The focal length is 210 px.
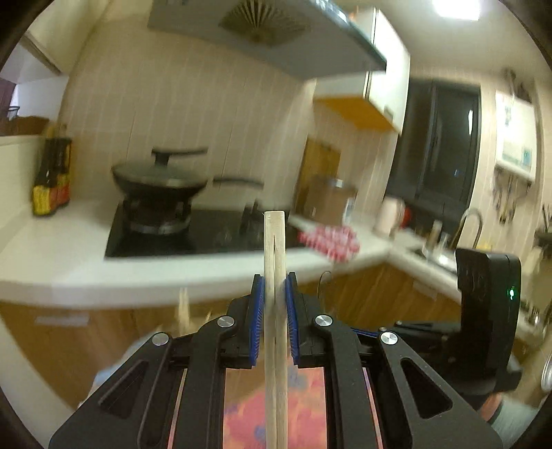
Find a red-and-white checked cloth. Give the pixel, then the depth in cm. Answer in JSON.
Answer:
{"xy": [331, 241], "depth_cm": 74.8}

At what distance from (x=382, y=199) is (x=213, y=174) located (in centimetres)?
127.2

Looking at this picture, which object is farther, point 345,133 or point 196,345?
point 345,133

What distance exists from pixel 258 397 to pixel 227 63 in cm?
114.6

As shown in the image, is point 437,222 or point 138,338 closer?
point 138,338

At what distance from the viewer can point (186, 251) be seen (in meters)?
0.464

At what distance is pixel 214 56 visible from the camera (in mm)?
681

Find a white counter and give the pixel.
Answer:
[69,249]

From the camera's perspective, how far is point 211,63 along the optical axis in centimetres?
69.0

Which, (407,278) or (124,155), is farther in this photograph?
(407,278)

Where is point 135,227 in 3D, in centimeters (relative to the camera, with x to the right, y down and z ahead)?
(-38.6, -0.3, 48.7)

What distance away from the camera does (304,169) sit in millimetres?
1183

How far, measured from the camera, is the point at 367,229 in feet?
4.209

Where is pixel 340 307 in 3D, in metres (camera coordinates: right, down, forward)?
(0.286, 0.349, 0.861)

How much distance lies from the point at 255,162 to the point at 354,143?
32.94 inches

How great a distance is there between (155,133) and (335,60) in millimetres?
819

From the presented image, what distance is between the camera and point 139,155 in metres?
0.688

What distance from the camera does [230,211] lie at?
34.94 inches

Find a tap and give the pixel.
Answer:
[479,215]

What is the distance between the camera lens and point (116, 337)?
1.020 ft

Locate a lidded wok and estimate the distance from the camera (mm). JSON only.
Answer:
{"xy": [162, 180], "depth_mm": 450}
